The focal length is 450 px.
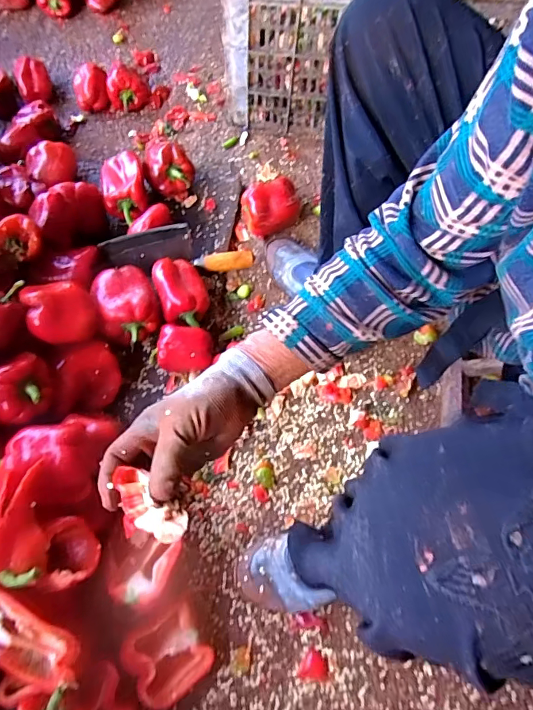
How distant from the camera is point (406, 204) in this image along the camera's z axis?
1.184 ft

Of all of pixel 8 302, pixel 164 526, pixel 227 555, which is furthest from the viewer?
pixel 227 555

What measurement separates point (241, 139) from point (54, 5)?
68.4 cm

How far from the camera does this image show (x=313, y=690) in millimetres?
585

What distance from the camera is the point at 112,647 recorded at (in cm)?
53.6

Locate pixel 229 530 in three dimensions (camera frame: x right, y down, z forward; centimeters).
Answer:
(-5.7, 24.1, 64.3)

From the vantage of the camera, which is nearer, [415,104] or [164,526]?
[164,526]

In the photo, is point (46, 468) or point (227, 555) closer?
point (46, 468)

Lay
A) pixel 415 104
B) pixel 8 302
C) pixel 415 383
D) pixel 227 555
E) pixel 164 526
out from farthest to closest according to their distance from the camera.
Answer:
pixel 415 383 > pixel 227 555 > pixel 8 302 > pixel 415 104 > pixel 164 526

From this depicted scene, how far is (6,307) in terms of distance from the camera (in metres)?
0.566

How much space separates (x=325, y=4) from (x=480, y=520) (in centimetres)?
76.2

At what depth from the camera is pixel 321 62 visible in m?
0.755

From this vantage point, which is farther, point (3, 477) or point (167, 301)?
point (167, 301)

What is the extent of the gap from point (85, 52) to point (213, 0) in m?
0.367

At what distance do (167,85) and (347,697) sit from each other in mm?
1144

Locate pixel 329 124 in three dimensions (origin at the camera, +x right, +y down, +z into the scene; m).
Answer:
(0.073, -0.283, 0.535)

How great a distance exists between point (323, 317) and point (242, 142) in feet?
2.183

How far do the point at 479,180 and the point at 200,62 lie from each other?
957 mm

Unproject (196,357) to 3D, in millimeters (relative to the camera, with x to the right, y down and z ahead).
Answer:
(-107, 0, 655)

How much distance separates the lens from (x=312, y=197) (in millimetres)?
854

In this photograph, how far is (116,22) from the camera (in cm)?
106.4

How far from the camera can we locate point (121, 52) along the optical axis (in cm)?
101.5

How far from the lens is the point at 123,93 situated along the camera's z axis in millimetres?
898
